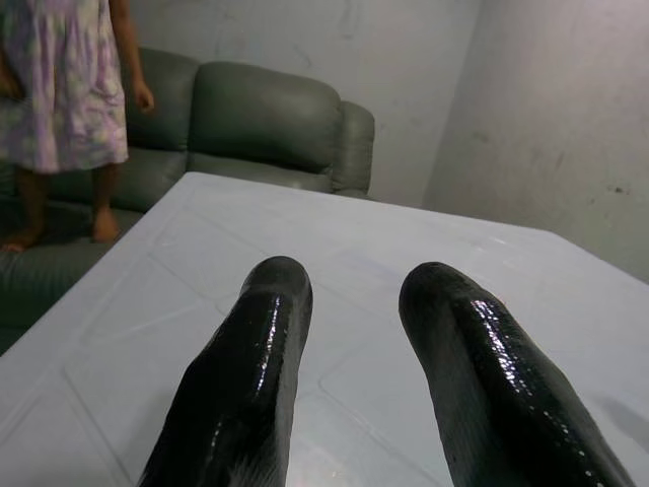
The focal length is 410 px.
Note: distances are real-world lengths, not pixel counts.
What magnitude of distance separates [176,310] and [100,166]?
34.72 inches

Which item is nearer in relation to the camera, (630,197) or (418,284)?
(418,284)

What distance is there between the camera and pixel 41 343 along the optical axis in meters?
0.25

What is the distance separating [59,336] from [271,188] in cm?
55.2

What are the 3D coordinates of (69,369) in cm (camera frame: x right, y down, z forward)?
(-14.6, 7.1, 23.0)

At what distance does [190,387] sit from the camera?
0.199 ft

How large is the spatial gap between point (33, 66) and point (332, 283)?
868 millimetres

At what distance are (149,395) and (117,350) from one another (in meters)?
0.05

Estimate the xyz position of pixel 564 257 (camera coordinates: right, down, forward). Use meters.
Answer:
(0.410, 0.025, 0.716)

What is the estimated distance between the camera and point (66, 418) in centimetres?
20.0

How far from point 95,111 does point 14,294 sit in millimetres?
456

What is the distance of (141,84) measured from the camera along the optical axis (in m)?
1.04

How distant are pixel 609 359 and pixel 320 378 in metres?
0.29

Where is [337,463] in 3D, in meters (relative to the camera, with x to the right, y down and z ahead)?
(0.004, 0.111, 0.208)

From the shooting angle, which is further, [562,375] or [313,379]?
[313,379]

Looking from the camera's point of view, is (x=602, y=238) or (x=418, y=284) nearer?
(x=418, y=284)

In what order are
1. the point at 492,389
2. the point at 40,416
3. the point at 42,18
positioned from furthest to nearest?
the point at 42,18 → the point at 40,416 → the point at 492,389

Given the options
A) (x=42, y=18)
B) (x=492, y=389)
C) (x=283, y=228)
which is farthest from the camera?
(x=42, y=18)

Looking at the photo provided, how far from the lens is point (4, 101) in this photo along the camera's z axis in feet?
2.89

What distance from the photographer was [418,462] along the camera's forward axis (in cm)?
21.9

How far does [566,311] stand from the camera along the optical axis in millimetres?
475

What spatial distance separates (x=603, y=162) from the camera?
3.316 ft

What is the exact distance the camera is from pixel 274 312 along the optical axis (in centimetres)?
7.2
